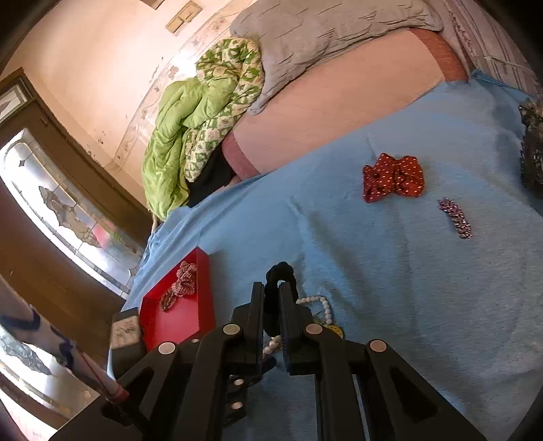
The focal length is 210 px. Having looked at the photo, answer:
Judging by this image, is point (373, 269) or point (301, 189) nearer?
point (373, 269)

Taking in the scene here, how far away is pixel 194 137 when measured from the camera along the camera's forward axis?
66.5cm

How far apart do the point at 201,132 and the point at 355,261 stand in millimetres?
617

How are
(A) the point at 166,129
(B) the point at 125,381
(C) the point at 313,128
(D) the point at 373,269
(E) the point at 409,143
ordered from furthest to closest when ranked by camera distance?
(A) the point at 166,129 > (C) the point at 313,128 > (E) the point at 409,143 > (D) the point at 373,269 > (B) the point at 125,381

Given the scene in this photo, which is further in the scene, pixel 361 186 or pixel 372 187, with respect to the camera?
pixel 361 186

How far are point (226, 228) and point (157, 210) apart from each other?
0.485 meters

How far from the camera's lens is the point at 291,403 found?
148mm

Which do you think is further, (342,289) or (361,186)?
(361,186)

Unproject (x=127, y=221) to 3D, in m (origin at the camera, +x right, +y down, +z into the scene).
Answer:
(-0.893, -0.080, 1.102)

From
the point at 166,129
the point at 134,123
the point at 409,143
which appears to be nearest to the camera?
the point at 409,143

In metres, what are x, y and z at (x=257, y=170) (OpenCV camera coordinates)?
(-0.031, -0.191, 0.606)

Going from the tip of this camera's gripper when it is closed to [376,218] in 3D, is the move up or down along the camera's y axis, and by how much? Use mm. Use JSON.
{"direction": "up", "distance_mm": 55}

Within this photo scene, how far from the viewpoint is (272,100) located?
1.565ft

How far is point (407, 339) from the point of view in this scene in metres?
0.127

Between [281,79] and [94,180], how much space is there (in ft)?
4.096

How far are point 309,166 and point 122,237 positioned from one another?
1.173 metres

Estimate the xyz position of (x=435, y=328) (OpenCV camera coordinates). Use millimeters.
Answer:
(135, 77, 114)

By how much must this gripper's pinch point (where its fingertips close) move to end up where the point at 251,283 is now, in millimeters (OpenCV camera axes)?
(-26, 39, 179)

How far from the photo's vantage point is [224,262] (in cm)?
40.0

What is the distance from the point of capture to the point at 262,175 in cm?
59.6

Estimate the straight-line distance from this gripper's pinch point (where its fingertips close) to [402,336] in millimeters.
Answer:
121

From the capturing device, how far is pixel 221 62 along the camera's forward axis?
44.2 cm

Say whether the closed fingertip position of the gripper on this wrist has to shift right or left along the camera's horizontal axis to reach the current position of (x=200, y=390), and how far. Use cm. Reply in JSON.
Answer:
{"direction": "left", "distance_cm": 2.1}

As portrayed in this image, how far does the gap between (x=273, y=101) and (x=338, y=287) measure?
1.625 ft

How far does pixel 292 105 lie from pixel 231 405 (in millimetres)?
587

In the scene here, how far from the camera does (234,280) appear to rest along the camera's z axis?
34.3 cm

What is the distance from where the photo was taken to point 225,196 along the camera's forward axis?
63.1 cm
